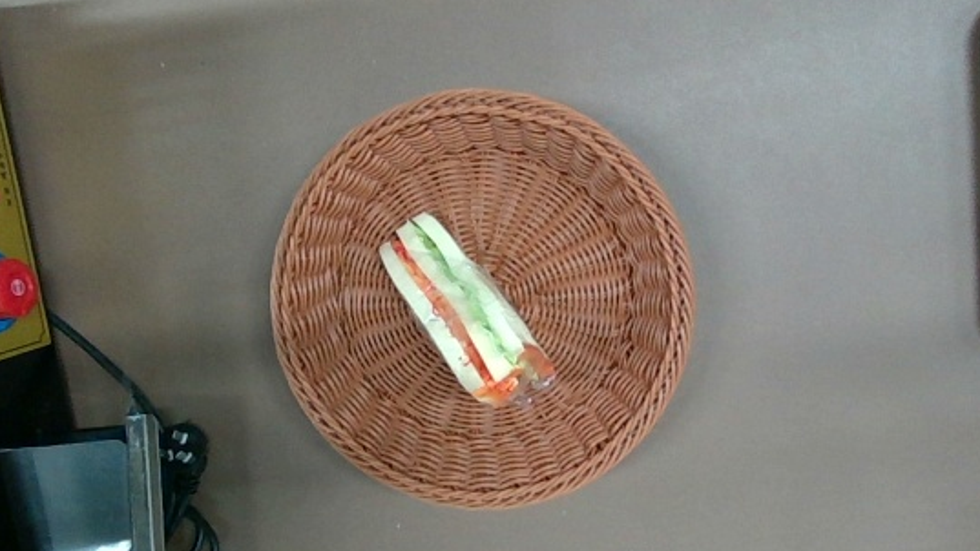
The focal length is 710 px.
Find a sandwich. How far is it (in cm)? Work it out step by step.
Location: (460, 307)
Endpoints: (429, 335), (497, 289)
Size in pixels = √((497 - 429)² + (335 - 289)²) = 82 px
Real size ≈ 5.2 cm
Depth = focal length · real size / size in pixels = 710 · 5.2 / 82 = 45.0 cm
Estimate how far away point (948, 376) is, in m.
0.54
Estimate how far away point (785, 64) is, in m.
0.52
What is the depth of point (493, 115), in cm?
47.9
